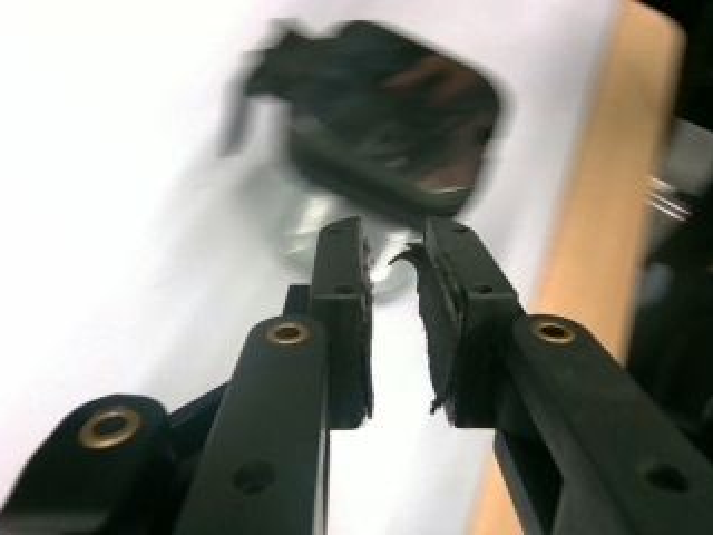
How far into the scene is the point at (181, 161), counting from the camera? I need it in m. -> 0.25 m
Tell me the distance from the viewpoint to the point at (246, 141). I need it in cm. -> 26 cm
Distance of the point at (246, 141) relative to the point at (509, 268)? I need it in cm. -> 16 cm
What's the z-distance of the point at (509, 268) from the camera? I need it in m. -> 0.26 m
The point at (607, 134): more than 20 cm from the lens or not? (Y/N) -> Y
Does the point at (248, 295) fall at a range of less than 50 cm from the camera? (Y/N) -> Y
